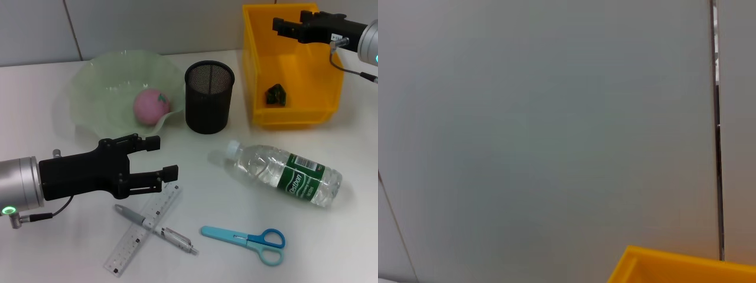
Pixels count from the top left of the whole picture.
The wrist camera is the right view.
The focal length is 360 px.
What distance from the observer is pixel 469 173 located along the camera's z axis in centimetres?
39.6

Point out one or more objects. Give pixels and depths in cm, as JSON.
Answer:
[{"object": "pale wall", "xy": [556, 118], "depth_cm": 33.6}]

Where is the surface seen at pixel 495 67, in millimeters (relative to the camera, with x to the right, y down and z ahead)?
(-72, -71, 339)

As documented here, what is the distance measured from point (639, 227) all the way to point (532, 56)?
0.189m

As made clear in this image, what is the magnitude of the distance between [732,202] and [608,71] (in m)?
0.153

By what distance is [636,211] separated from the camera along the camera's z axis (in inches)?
13.34

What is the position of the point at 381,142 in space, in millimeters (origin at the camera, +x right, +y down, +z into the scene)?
(-226, 0, 433)

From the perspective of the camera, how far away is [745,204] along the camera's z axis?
0.303 metres

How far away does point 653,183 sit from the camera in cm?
32.3

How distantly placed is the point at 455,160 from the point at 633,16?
0.243 metres

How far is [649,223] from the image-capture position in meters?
0.338

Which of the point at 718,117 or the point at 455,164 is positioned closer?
the point at 718,117

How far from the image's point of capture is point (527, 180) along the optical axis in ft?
1.221

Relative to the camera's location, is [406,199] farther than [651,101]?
Yes

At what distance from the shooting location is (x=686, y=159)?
0.304m

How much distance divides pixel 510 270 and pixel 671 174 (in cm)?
22.6

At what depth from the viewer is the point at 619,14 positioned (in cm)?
28.4

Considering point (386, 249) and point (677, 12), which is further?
point (386, 249)
